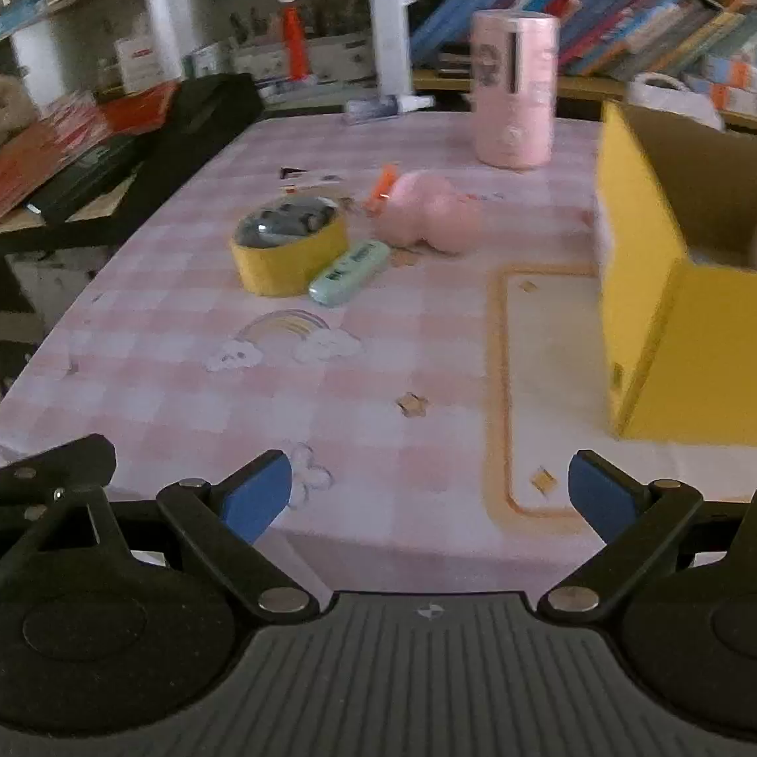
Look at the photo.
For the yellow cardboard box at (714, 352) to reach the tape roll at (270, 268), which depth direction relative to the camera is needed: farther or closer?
Farther.
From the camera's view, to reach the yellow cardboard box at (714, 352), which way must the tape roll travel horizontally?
Right.
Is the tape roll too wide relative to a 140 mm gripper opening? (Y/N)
N.
